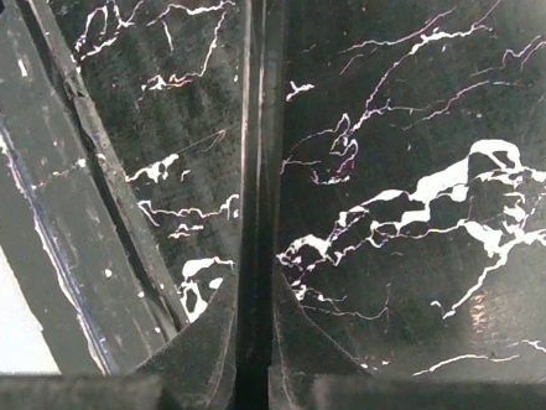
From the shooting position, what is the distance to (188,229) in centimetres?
32.7

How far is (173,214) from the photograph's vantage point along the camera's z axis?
329 mm

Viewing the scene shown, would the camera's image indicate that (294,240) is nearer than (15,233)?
Yes

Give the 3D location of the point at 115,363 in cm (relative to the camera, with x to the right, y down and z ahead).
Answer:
(-11.7, 11.8, 39.3)

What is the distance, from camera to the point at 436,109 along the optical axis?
0.24 metres

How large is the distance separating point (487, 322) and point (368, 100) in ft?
0.40

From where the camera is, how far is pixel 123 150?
334mm

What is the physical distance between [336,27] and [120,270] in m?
0.22

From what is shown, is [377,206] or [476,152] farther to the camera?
[377,206]

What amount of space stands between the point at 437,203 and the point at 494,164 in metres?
0.03

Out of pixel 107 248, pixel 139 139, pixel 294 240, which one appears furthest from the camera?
pixel 107 248

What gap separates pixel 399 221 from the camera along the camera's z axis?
0.27 metres

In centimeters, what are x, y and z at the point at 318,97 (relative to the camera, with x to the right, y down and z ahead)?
(2.2, -5.3, 26.7)

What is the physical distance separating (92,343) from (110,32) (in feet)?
0.74

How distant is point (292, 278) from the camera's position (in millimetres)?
300

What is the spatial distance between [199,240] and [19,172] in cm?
15.7

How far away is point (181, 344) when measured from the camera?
0.301ft

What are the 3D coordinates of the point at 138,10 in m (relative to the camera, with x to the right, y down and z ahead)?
(-0.076, -0.110, 0.302)

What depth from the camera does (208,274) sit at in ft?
1.08

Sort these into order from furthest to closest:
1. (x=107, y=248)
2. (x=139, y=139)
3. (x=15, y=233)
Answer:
(x=15, y=233)
(x=107, y=248)
(x=139, y=139)

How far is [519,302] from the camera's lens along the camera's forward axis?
0.820 feet

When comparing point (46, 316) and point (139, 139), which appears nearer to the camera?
point (139, 139)

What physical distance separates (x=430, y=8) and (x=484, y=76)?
0.124ft
